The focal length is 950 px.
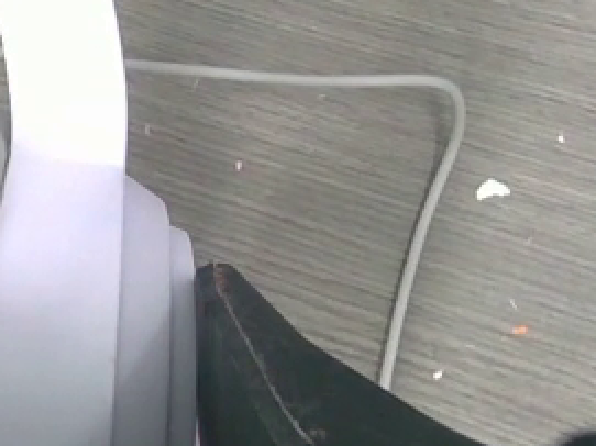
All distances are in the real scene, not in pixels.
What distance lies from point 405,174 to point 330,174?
2.4cm

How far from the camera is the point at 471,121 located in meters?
0.332

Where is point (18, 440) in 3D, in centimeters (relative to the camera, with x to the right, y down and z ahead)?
(-3.4, 2.7, 11.2)

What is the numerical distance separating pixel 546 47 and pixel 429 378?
11.5 cm

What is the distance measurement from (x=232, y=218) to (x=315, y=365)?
0.764 ft

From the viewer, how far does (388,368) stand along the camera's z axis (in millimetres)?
331

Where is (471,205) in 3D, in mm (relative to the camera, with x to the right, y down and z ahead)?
(55, -6, 332)

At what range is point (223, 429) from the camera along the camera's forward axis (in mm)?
103

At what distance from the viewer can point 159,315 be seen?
130 mm

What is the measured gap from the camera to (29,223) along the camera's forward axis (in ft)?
0.418

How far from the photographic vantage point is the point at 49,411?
11.5cm

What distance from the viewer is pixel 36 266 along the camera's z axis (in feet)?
0.405

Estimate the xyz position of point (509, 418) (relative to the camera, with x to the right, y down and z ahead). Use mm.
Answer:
(65, 63, 332)

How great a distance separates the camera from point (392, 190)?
0.333 metres

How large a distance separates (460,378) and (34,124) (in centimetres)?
22.3

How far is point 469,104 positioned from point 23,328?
0.238m

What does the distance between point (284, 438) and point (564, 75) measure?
0.273m

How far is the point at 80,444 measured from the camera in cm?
11.5
